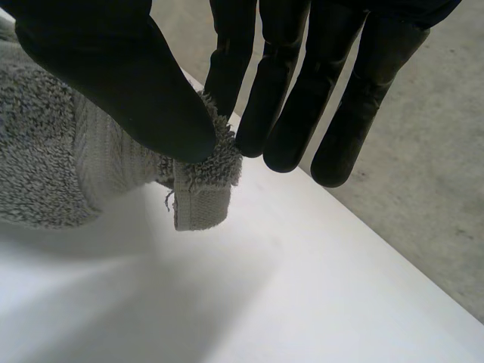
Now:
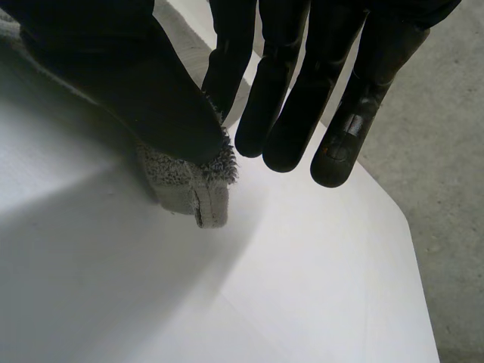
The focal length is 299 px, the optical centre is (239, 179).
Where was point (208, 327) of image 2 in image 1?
out of view
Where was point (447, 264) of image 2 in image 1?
out of view
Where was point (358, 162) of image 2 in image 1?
[453, 301]
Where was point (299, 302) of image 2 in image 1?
out of view
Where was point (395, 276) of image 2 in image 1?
out of view
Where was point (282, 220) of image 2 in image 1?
out of view
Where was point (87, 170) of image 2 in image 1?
out of view
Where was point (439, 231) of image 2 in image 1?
out of view
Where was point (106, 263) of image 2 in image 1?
out of view
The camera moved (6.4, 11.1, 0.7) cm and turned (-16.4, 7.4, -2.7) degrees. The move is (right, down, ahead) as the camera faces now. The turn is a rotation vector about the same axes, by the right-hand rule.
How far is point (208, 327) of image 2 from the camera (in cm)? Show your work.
Match in image 1: out of view, so can't triangulate
Depth ≈ 16.6 cm
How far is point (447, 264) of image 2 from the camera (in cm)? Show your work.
Match in image 1: out of view, so can't triangulate
Depth ≈ 66.1 cm
